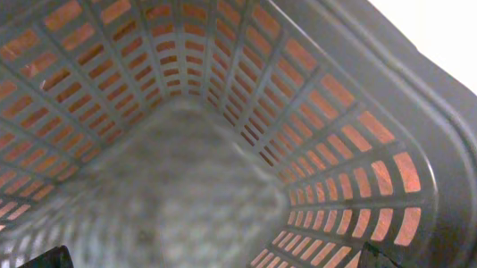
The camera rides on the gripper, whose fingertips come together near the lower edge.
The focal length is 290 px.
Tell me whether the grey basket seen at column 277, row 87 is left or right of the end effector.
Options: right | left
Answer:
right
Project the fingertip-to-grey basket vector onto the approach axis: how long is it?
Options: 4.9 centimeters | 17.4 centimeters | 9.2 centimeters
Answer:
17.4 centimeters
